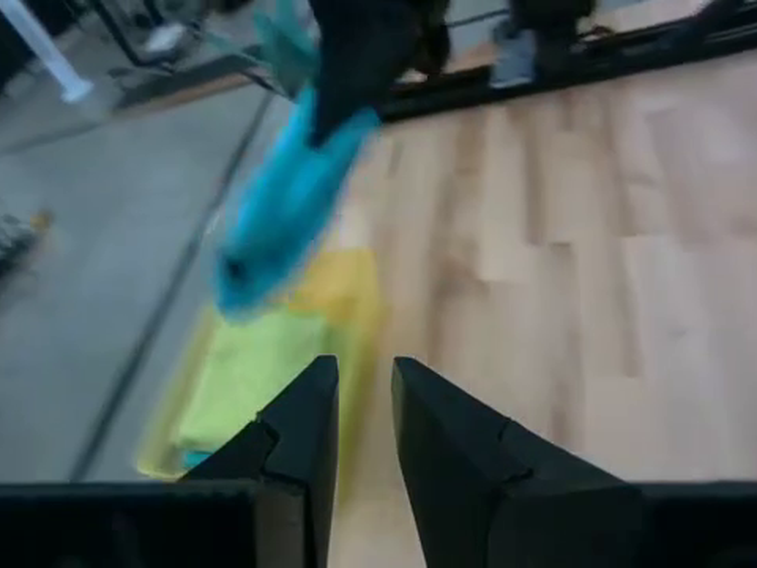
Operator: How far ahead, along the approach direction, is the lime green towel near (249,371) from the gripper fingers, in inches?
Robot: 13.3 in along the approach axis.
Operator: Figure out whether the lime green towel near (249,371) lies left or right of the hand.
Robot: I'm going with left.
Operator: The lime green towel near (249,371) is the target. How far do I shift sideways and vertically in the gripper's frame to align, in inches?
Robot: It's 3.0 in to the left and 7.3 in down in the gripper's frame.
